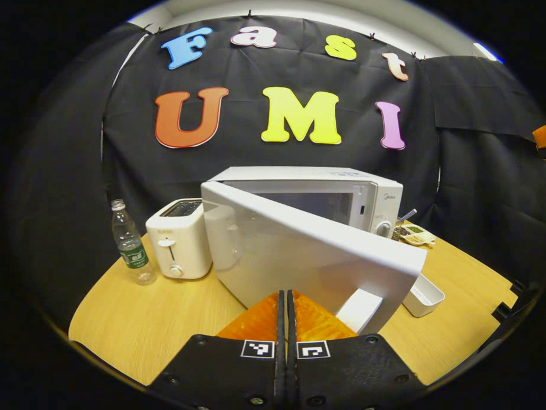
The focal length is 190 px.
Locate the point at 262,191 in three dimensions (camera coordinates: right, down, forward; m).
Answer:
(-0.018, -0.026, 0.325)

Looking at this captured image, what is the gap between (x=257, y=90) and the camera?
2.101 feet

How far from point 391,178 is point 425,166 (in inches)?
8.77

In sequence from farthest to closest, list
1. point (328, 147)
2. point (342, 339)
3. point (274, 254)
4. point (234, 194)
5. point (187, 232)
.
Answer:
point (328, 147) → point (187, 232) → point (234, 194) → point (274, 254) → point (342, 339)

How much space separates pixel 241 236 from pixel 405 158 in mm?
951

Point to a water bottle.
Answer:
(131,245)

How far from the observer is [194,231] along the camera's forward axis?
35.2 centimetres

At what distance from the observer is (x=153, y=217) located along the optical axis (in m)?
0.355

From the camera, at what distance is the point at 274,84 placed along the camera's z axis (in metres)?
0.643

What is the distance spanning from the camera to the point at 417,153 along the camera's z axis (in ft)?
2.411

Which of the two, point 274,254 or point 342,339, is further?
point 274,254

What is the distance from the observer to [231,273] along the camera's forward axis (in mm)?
281

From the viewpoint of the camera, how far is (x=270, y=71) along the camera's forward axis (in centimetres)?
62.1

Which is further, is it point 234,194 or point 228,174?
point 228,174

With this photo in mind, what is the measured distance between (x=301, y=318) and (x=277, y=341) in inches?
1.11

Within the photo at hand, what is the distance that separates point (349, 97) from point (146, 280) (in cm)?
105.3

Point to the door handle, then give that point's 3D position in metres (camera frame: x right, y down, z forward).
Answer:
(360,310), at (0.055, 0.078, 0.095)

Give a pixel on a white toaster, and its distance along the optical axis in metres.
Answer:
[178,239], 0.333 metres

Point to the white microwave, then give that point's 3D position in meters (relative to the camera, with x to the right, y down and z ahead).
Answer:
(364, 192), at (0.183, -0.030, 0.347)

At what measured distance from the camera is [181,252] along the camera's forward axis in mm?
342

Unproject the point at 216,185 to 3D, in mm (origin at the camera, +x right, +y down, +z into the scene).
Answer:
(-86, -34, 279)
